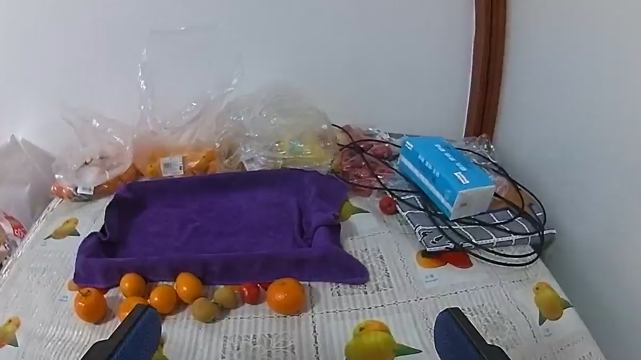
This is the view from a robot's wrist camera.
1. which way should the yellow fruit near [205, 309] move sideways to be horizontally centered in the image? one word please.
Right
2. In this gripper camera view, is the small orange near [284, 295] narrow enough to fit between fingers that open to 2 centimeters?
No
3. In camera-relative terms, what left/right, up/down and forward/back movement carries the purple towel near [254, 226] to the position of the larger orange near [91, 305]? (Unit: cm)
Left: 18.2 centimeters; down: 9.0 centimeters; back: 15.2 centimeters
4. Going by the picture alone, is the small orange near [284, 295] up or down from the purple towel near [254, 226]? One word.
Down
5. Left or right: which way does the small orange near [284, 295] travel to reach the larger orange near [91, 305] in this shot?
Left
